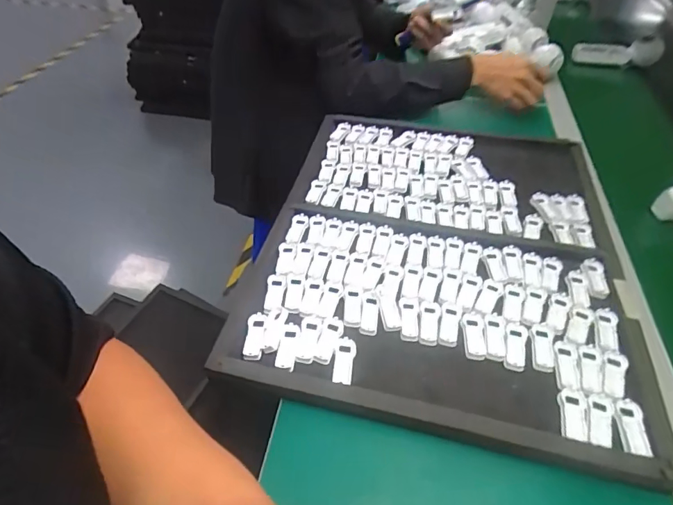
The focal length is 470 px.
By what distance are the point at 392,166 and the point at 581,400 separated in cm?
42.3

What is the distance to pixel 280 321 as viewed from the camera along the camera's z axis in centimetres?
52.0

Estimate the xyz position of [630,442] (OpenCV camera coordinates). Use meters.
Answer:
(0.262, 0.169, 0.443)

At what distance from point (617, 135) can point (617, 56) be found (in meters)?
0.17

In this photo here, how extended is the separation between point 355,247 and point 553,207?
29.6 cm

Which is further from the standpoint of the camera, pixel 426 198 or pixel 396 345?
pixel 426 198

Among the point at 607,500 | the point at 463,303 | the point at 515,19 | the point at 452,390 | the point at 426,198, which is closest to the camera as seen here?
the point at 607,500

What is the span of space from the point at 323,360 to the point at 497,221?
0.33 metres

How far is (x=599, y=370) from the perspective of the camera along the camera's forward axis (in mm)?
493

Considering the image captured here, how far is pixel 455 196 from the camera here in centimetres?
69.9

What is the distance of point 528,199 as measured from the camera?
0.69 m

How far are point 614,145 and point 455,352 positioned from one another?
2.851 feet

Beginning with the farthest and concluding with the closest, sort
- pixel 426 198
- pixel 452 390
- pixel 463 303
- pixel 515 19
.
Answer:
pixel 515 19 > pixel 426 198 > pixel 463 303 > pixel 452 390

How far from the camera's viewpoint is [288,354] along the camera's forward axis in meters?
0.49

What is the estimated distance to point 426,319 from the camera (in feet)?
1.76

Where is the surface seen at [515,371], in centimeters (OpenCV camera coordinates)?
(18.1, 12.1, 49.4)

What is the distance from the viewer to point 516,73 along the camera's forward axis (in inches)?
33.52

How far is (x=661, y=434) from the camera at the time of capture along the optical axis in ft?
1.44

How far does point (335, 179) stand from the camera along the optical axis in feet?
2.37

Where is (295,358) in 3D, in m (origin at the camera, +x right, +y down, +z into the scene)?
(-0.043, 0.109, 0.484)

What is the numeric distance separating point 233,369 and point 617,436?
36.0 cm

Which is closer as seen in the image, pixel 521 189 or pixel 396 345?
pixel 396 345
